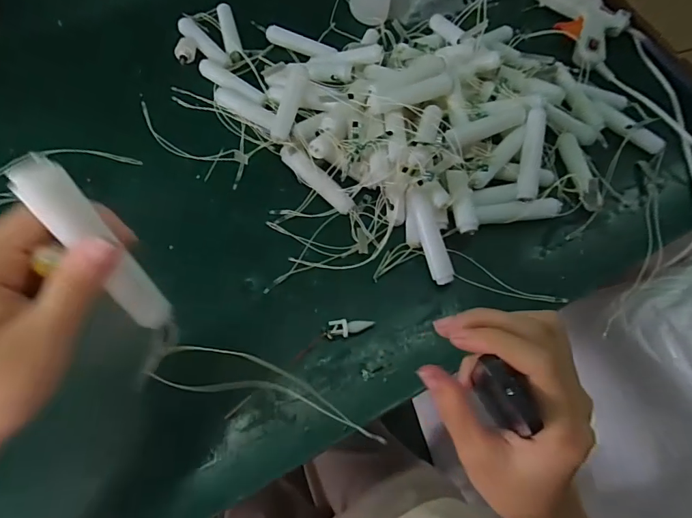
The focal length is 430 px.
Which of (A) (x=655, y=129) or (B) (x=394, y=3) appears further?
(B) (x=394, y=3)

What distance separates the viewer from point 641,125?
0.452 meters

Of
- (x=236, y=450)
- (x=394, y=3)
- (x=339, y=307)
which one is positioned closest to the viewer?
(x=236, y=450)

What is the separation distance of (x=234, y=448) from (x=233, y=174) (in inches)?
9.96

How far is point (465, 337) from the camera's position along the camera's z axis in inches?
7.88

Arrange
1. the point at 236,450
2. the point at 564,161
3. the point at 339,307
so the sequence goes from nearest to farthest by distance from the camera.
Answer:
the point at 236,450, the point at 339,307, the point at 564,161

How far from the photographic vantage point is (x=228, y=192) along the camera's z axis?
426 mm

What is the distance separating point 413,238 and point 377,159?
78 millimetres

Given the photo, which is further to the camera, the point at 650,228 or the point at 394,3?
the point at 394,3

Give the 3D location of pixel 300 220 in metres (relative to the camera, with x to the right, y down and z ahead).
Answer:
(-0.043, -0.037, 0.410)

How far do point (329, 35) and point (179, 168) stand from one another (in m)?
0.251

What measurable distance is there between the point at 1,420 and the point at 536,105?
0.449 metres

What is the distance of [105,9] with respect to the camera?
1.767ft

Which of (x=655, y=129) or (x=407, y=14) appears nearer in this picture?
(x=655, y=129)

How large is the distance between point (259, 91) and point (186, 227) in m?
0.170

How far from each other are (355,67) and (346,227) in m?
0.186

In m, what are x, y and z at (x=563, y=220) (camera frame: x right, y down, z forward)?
(0.205, -0.036, 0.406)

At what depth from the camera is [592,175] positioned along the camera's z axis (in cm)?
40.7

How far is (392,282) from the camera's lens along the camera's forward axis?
38.2 cm

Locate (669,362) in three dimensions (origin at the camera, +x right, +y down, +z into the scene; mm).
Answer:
(299, 96, 399)

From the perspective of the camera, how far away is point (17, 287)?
0.587 feet

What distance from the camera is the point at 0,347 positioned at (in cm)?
17.3

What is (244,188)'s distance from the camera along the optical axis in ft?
1.405
